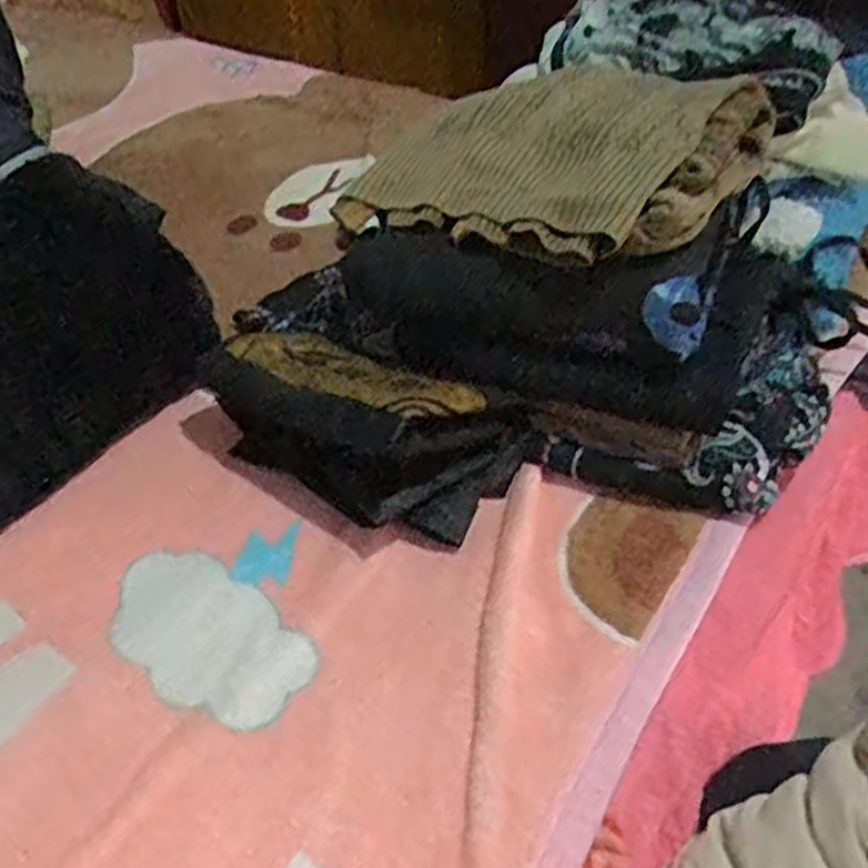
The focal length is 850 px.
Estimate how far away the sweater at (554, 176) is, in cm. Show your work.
Opposite edges: (333, 216), (774, 112)
True size ≈ 28.3 cm
Apparent size = √((774 - 333)² + (216 - 112)²) = 453 px
Distance from the camera = focal length × true size / apparent size = 850 × 28.3 / 453 = 53.1 cm
